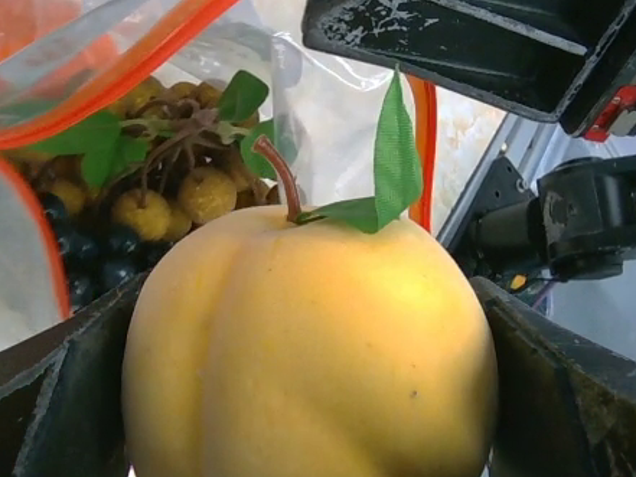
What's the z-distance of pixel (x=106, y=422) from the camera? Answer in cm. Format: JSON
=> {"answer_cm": 11.2}
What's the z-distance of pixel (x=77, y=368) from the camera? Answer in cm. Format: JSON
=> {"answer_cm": 9.8}
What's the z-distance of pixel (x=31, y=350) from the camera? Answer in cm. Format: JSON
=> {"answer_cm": 9.6}
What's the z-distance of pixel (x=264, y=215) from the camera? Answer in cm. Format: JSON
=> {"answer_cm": 11.5}
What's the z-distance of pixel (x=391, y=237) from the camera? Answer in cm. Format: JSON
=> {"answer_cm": 10.6}
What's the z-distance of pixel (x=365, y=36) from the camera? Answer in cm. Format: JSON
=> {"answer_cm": 16.0}
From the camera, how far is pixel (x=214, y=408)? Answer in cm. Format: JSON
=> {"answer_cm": 9.1}
